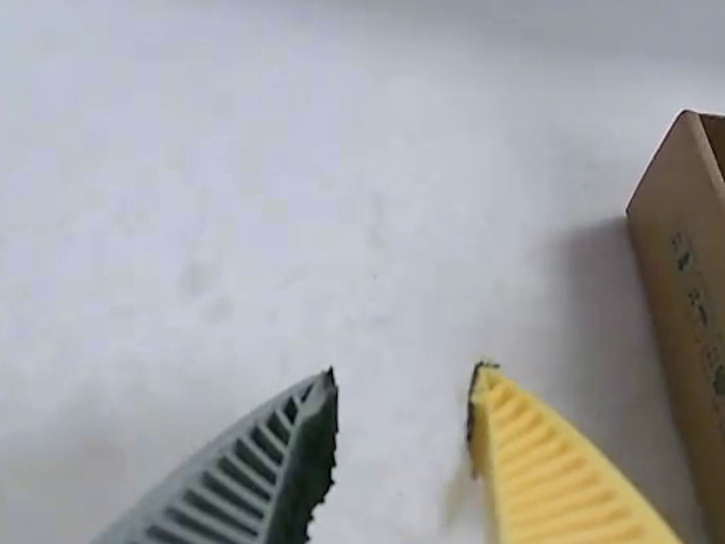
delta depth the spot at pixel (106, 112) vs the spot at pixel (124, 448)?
About 83 mm

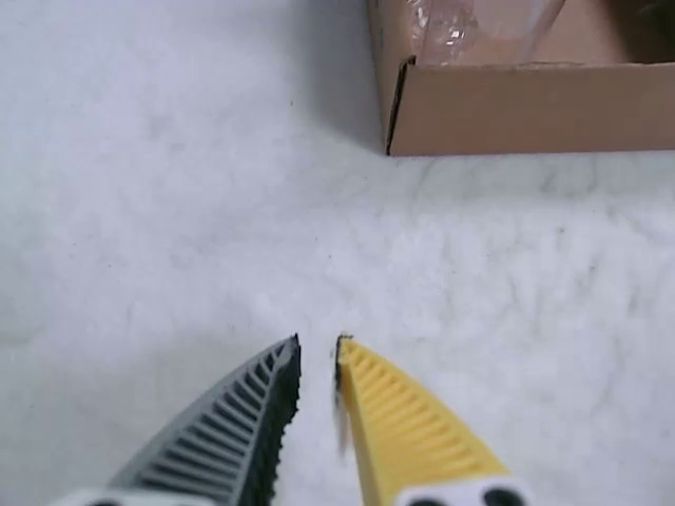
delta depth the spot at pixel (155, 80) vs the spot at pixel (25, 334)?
About 51 mm

